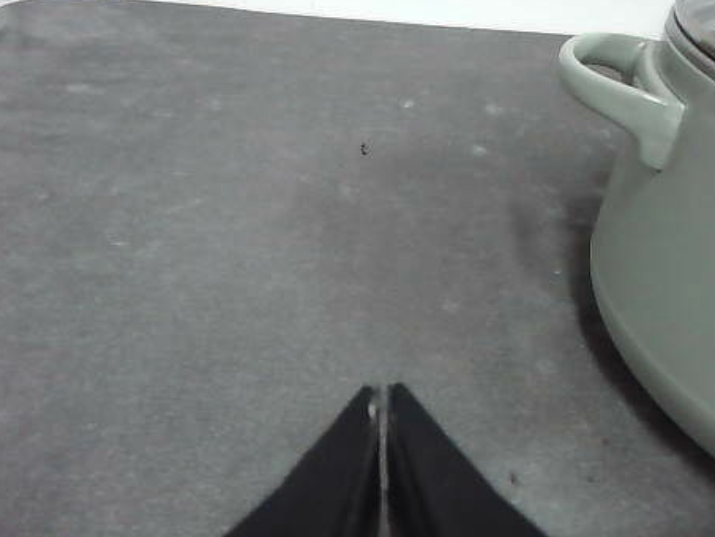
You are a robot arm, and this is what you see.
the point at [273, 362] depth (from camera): 12.0 inches
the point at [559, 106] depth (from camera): 21.8 inches
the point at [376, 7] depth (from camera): 27.6 inches
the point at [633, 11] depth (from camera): 27.4 inches
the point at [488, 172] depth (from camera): 17.8 inches
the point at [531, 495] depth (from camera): 10.0 inches
